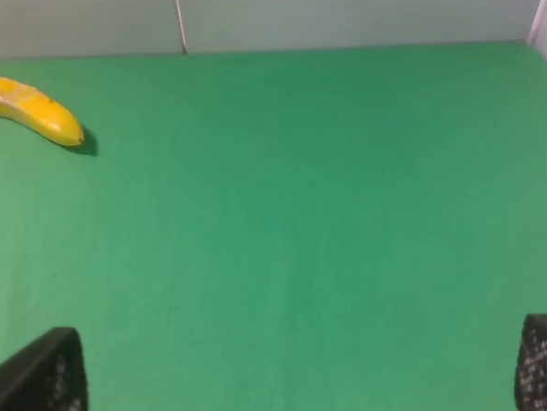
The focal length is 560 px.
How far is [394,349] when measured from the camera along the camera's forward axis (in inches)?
15.43

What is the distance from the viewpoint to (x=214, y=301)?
424 mm

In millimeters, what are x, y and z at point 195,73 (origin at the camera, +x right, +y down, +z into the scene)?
(-87, -146, 628)

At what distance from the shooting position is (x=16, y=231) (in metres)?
0.478

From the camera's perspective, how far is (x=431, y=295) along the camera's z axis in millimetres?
421

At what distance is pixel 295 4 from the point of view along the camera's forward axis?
2.003ft

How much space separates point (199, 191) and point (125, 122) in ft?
0.420

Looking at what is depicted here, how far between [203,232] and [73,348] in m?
0.355

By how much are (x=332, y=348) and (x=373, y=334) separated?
3.1cm

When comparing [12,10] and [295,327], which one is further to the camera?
[12,10]

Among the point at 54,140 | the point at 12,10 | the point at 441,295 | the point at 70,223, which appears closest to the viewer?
the point at 441,295

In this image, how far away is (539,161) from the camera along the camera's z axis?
518mm

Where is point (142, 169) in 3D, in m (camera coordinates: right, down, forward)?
(-0.122, -0.034, 0.526)

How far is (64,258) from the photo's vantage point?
0.457 metres

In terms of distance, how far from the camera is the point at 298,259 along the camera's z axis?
1.469 ft

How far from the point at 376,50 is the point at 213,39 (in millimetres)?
187

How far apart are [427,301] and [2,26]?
52.7cm

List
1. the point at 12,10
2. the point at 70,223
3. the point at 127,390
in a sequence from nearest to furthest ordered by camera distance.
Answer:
1. the point at 127,390
2. the point at 70,223
3. the point at 12,10

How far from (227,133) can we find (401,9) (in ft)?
0.792

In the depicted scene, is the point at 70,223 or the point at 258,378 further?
the point at 70,223

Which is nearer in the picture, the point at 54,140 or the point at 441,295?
the point at 441,295

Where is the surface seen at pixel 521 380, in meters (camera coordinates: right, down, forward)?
(0.056, 0.039, 0.128)

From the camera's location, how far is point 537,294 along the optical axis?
0.419 meters
